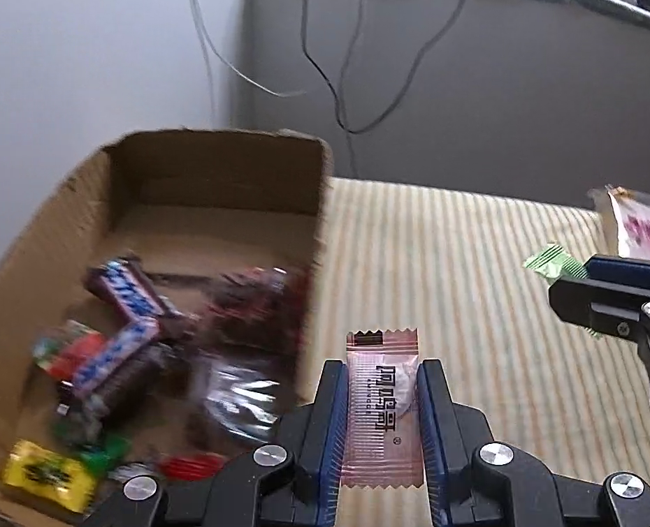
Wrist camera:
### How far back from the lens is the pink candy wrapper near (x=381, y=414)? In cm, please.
11.2

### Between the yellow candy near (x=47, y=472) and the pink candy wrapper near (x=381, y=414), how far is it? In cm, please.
16.3

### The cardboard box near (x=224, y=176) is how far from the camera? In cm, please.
30.7

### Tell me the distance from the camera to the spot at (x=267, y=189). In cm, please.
30.9

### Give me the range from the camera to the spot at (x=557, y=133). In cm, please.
61.1

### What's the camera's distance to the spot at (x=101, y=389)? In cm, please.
17.6

